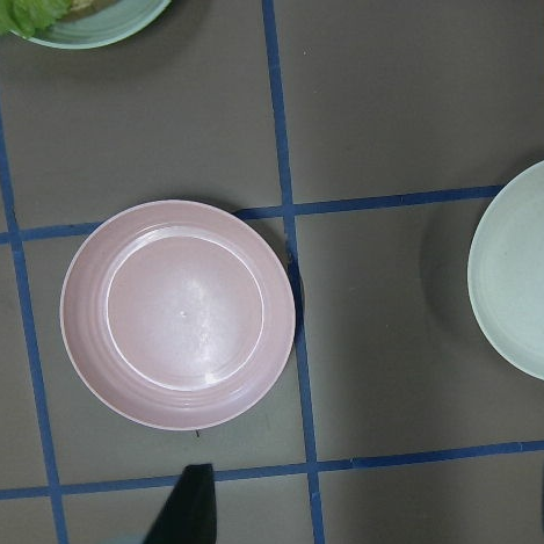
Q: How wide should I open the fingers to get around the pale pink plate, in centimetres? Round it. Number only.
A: 20
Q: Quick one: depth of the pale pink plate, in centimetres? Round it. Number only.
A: 49
